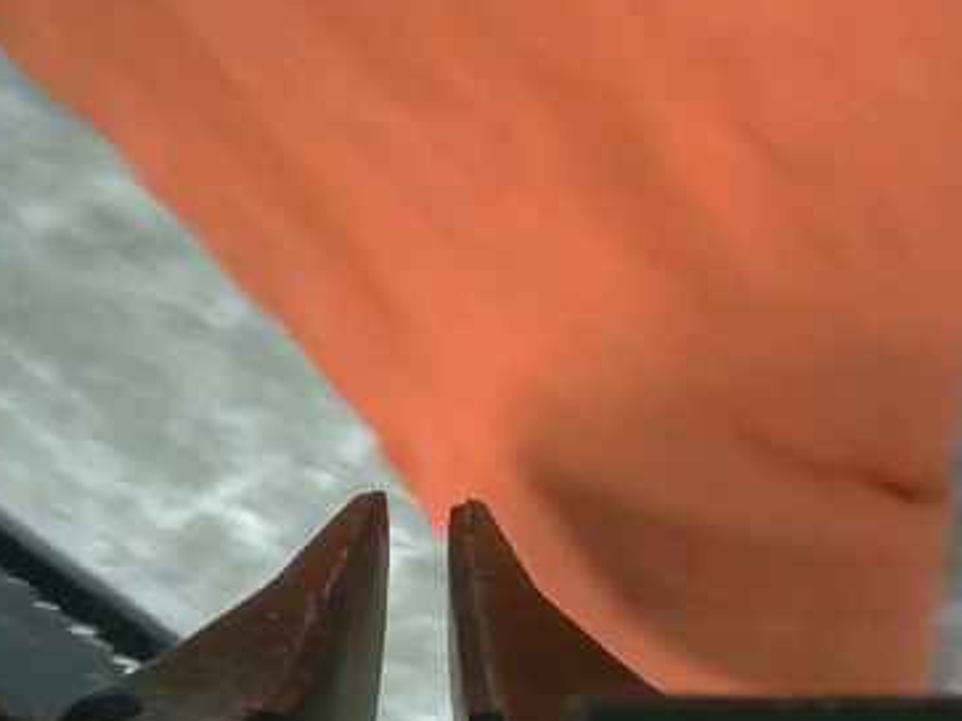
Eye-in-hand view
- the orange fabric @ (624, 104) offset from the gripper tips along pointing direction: 4.4 centimetres
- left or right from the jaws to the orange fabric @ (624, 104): Right
